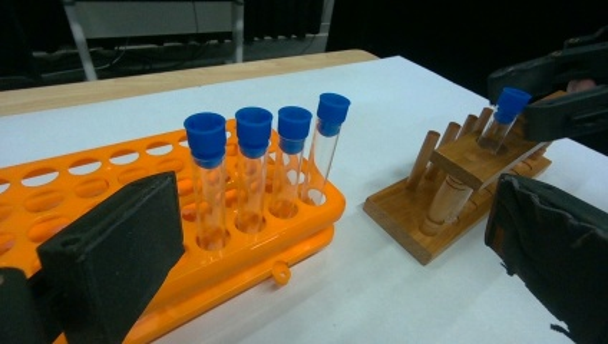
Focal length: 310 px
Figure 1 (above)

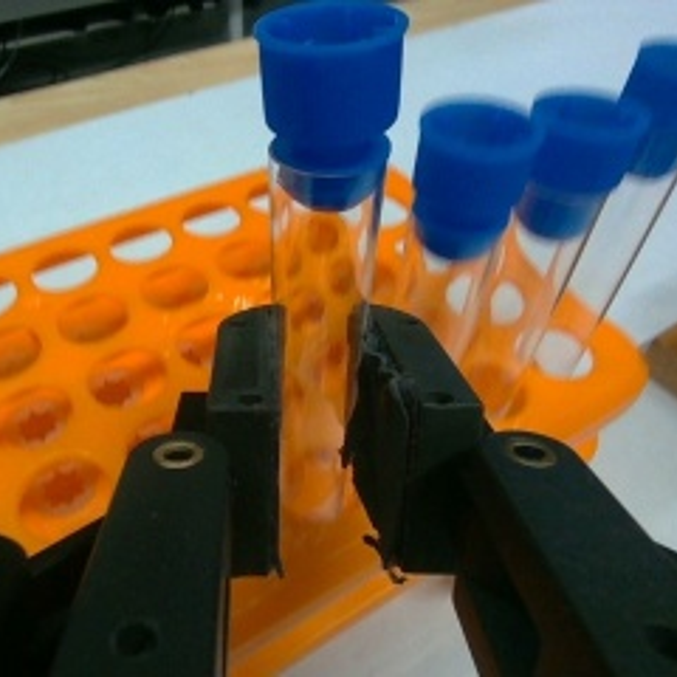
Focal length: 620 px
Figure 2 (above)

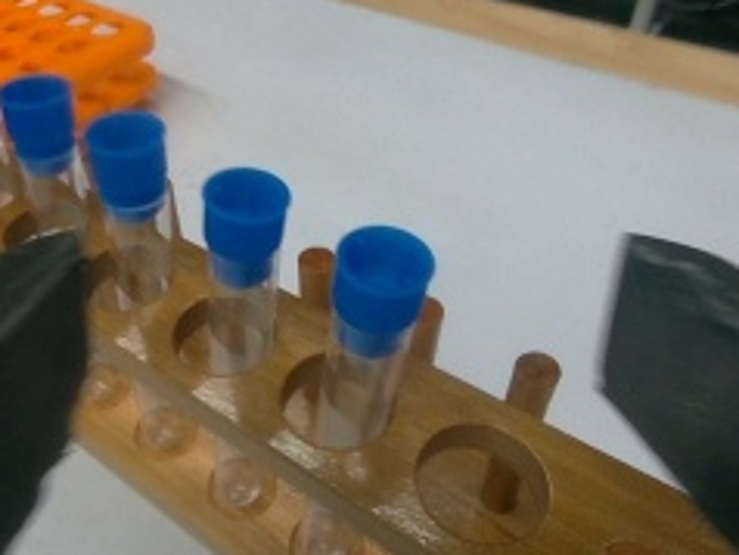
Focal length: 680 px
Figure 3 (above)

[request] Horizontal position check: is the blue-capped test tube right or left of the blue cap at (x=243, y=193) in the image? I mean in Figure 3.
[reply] right
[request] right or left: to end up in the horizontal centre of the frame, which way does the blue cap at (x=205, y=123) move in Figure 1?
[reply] right
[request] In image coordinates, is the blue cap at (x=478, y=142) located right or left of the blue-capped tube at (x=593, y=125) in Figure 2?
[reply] left
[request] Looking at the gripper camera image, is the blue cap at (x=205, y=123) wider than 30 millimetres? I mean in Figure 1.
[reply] no
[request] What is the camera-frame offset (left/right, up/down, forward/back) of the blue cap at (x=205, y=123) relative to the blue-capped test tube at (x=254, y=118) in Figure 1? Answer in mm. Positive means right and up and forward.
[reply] (-18, -4, -12)
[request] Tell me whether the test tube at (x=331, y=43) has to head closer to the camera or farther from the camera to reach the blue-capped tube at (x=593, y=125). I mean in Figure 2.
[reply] farther
